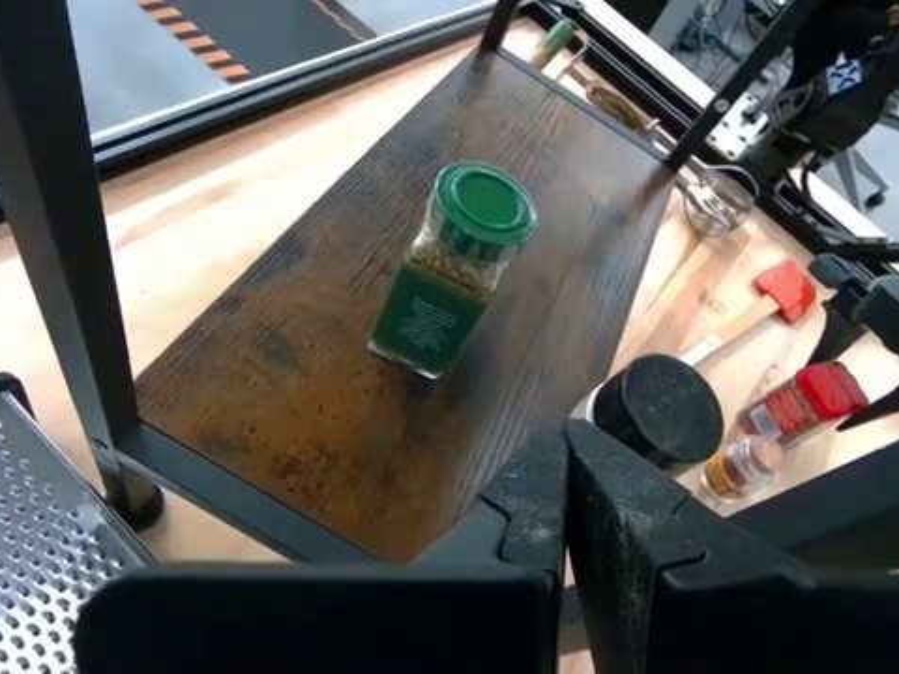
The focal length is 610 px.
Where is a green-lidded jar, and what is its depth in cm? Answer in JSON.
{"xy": [456, 268], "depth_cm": 24.9}
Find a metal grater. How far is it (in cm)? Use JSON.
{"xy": [0, 506], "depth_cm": 25.7}
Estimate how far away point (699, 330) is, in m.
0.594
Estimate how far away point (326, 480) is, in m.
0.268
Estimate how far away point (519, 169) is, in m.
0.435
